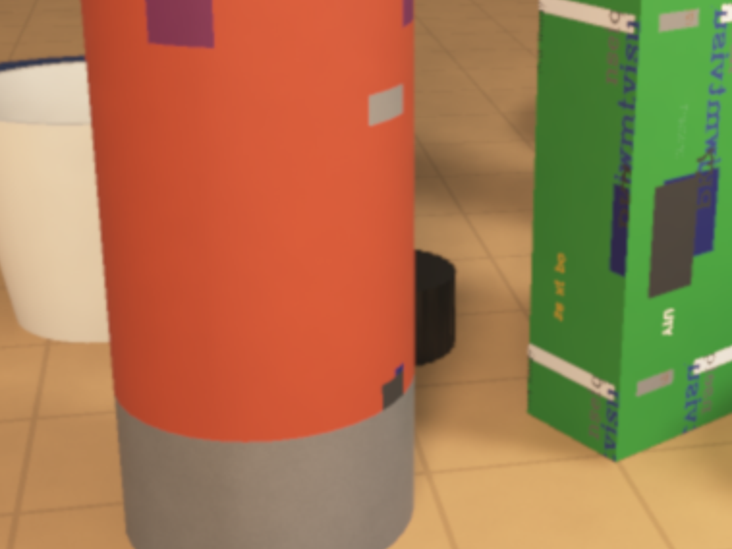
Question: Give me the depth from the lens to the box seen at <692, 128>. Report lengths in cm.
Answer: 36.7cm

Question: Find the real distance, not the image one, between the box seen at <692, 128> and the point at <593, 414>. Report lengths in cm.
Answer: 8.8cm

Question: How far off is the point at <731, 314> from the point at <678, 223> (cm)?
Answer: 4.3cm

